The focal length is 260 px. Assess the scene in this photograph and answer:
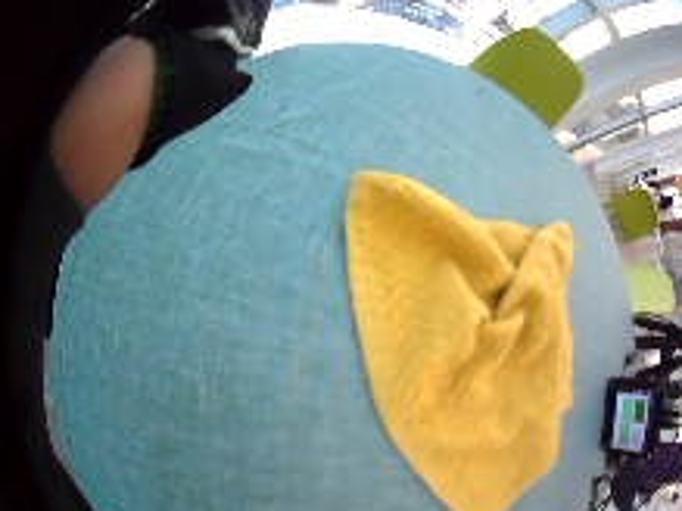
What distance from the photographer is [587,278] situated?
0.733 ft

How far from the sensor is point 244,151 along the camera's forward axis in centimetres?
12.7

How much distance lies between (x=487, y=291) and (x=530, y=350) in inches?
2.46

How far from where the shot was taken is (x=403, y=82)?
7.39 inches

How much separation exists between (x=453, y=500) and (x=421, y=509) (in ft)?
0.120

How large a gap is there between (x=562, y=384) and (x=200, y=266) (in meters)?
0.266

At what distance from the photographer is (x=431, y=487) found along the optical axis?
102 millimetres

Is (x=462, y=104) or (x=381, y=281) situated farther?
(x=462, y=104)

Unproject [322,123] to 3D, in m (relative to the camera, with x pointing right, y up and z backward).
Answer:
(-0.015, 0.081, -0.146)

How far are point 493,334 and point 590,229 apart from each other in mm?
331

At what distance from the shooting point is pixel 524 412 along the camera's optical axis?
13.0 centimetres

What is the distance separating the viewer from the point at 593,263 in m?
0.242

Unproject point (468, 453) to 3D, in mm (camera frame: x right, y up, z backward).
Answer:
(79, -133, -119)

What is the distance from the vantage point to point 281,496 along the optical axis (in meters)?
0.084

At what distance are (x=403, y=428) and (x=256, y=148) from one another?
171mm

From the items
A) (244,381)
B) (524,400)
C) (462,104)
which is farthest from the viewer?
(462,104)

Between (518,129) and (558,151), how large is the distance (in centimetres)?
13.5

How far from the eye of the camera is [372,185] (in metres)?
0.138

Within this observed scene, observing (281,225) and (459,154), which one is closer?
(281,225)

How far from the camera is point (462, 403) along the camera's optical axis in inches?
5.15

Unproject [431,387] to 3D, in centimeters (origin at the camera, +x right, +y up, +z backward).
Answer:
(5.0, -7.6, -12.7)

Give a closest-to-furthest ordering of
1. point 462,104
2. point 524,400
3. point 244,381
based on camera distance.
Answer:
point 244,381, point 524,400, point 462,104

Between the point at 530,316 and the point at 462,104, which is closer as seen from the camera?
the point at 530,316
